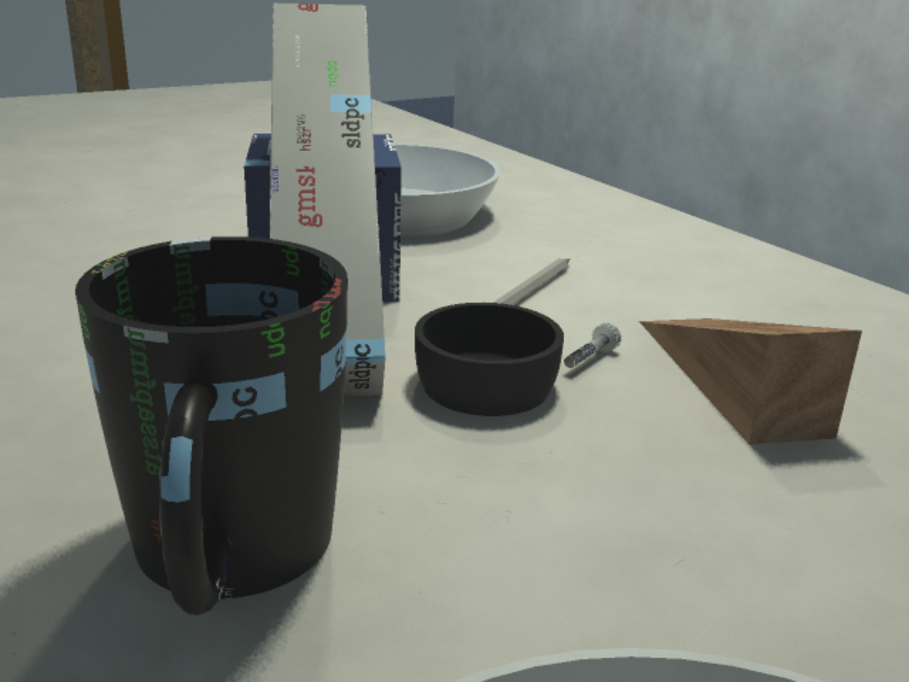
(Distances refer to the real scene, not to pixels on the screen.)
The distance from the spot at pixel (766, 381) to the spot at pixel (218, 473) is 22.5 centimeters.
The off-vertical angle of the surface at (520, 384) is 5 deg.
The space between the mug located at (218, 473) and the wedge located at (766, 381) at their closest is 17.4 centimeters.
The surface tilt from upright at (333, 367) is 3 deg.
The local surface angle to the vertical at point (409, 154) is 21 deg.
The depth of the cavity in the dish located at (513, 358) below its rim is 2.4 centimeters.
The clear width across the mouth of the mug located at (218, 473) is 7.2 centimeters.
